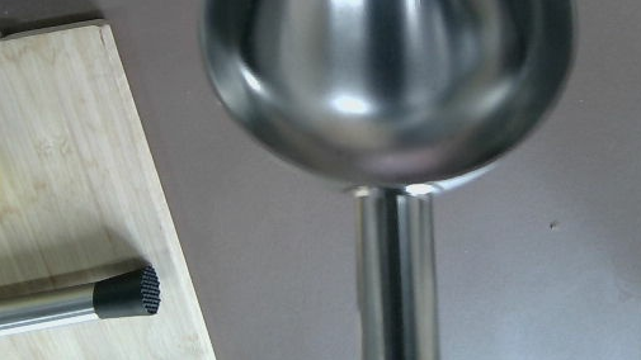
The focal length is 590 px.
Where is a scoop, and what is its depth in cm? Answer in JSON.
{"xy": [389, 18], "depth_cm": 13.0}
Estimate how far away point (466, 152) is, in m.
0.14
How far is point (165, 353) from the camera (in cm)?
43.5
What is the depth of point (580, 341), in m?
0.48
